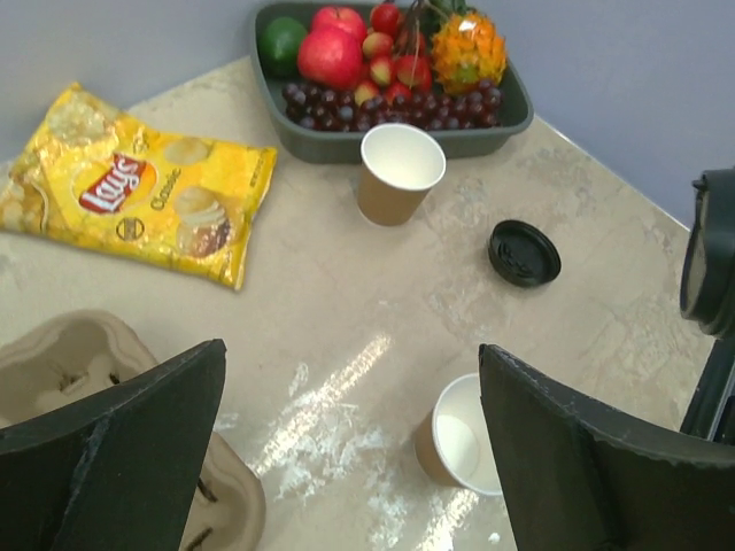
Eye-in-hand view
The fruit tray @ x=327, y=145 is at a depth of 0.497 meters.
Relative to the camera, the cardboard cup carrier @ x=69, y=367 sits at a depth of 0.330 meters.
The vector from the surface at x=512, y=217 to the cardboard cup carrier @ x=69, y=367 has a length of 0.493 meters.
